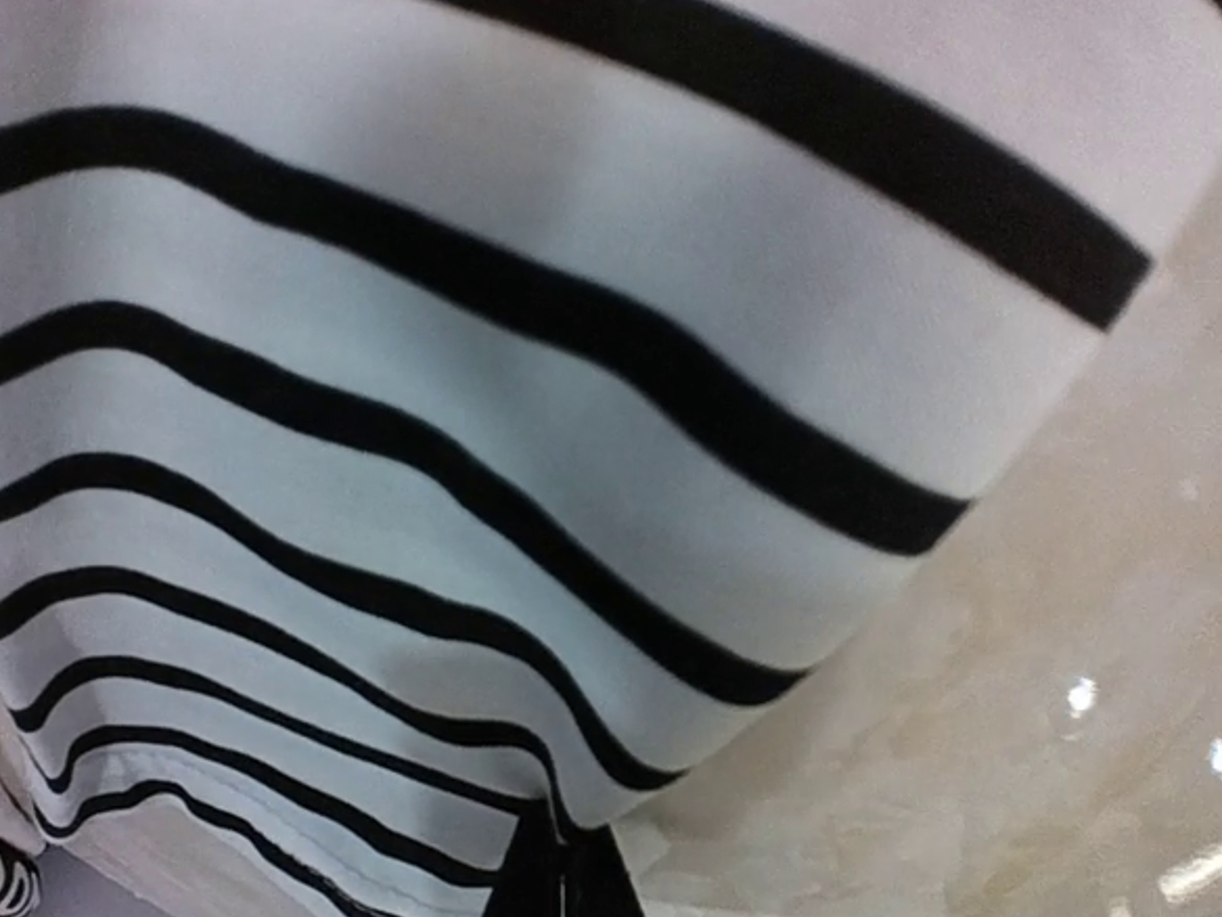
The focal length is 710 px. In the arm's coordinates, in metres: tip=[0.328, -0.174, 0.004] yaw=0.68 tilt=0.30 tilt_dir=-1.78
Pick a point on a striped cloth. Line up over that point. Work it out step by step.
Striped cloth: pixel (436, 379)
Going straight down, the gripper lands at: (567, 817)
Error right in the image: about -0.011 m
Error up in the image: about 0.071 m
Image right, in the arm's axes = (cos(yaw), sin(yaw)) = (cos(0.68), sin(0.68)) = (0.778, 0.629)
Image up, in the arm's axes = (-sin(yaw), cos(yaw)) = (-0.629, 0.778)
Move = error right * image right + error up * image up = -0.011 * (0.778, 0.629) + 0.071 * (-0.629, 0.778) = (-0.053, 0.048) m
Target = tip + move = (0.328, -0.174) + (-0.053, 0.048) = (0.275, -0.126) m
Length of the move = sqrt((-0.053)^2 + 0.048^2) = 0.072 m
Lined up before the move (within 0.02 m)? 0.072 >= 0.02, so no
